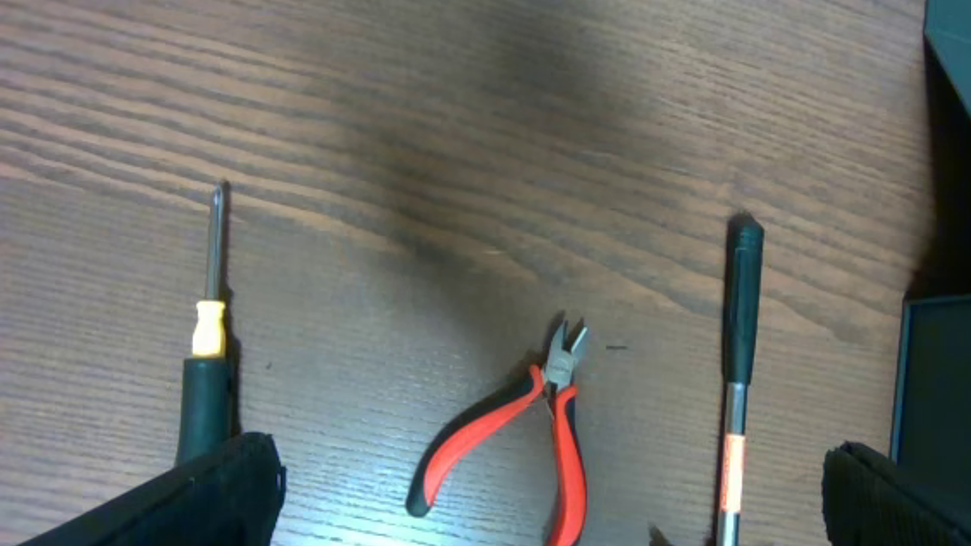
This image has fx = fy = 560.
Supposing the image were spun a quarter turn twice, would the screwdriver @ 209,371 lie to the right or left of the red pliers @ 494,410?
right
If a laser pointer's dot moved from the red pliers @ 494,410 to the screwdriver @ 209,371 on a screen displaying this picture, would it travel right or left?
left
